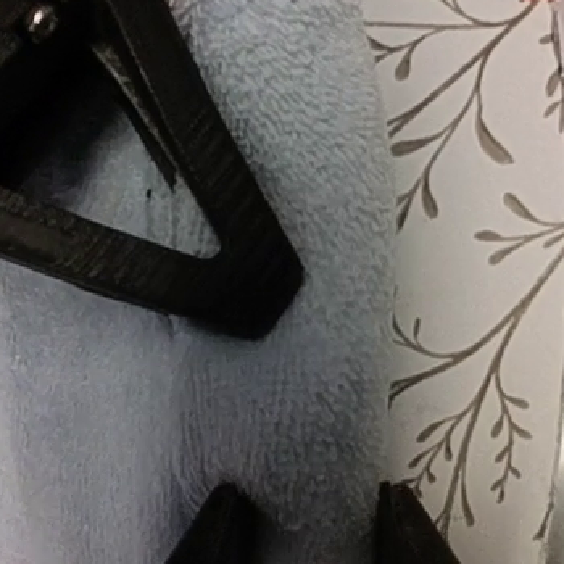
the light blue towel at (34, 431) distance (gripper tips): 7.6 cm.
